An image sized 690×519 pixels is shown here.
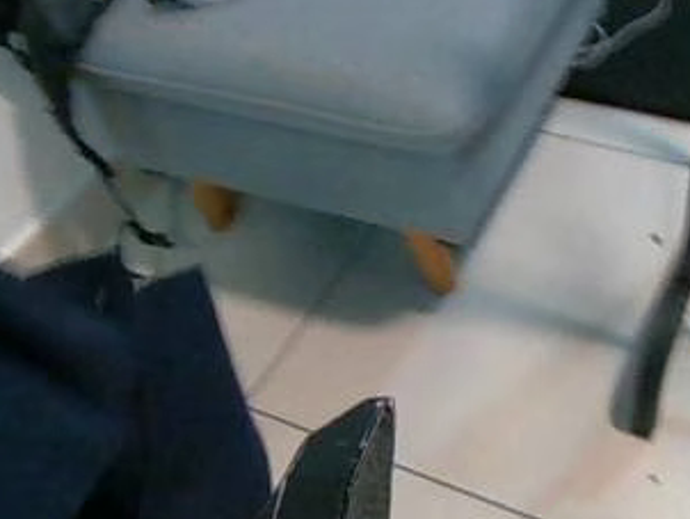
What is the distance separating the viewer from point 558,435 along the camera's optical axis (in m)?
0.919

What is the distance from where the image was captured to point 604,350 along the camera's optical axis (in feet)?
3.197

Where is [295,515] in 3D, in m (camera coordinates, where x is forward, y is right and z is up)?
(0.086, -0.004, -0.024)

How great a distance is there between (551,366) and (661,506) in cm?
19.6

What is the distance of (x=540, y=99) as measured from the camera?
1018mm

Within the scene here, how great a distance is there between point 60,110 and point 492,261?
1.621ft

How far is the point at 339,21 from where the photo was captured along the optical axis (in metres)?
0.873

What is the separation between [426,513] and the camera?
89.6 centimetres

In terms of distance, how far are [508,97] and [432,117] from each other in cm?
9.3

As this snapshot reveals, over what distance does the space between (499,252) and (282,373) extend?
0.295 m

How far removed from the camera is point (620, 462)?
2.898ft

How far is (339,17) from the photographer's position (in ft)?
2.878

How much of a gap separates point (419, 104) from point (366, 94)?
0.049 meters

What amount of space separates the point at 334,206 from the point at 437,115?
212 millimetres

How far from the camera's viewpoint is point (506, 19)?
0.854 metres

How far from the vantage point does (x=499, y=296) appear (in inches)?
41.63

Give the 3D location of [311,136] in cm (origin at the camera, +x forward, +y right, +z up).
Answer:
(90.7, -2.9, 11.8)

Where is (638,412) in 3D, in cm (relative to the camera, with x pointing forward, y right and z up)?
(88.2, 29.1, -15.2)
